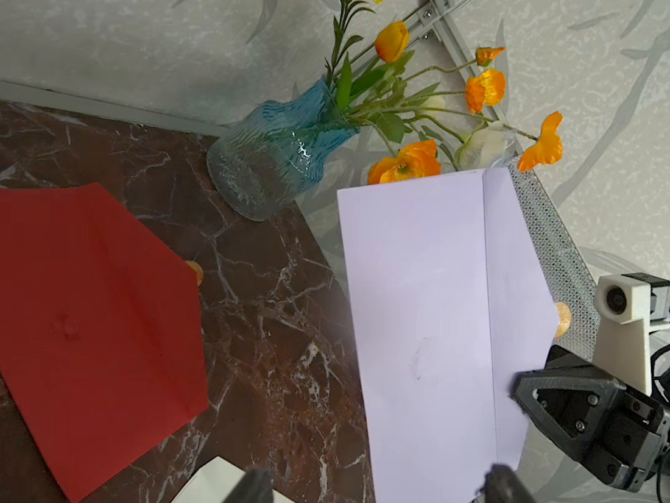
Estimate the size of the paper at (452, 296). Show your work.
True span ≈ 22.4 cm
Opposite edges: (437, 177), (478, 494)
Span in pixels = √((478 - 437)² + (494 - 177)²) = 320 px
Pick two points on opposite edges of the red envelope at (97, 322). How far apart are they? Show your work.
True span ≈ 22.0 cm
Opposite edges: (32, 189), (157, 444)
Span in pixels = √((157 - 32)² + (444 - 189)²) = 284 px
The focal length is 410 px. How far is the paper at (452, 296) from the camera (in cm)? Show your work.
Distance from the camera = focal length · true span / span in pixels = 410 · 22.4 / 320 = 28.7 cm
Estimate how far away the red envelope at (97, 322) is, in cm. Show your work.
Distance from the camera = focal length · true span / span in pixels = 410 · 22.0 / 284 = 31.8 cm
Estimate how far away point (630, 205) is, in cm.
68.5
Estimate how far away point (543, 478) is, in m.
0.786
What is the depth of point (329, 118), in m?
0.543
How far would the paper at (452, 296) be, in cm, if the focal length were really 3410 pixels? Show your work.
Distance from the camera = focal length · true span / span in pixels = 3410 · 22.4 / 320 = 238.7 cm
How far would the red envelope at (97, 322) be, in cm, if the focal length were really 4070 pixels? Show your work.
Distance from the camera = focal length · true span / span in pixels = 4070 · 22.0 / 284 = 315.3 cm
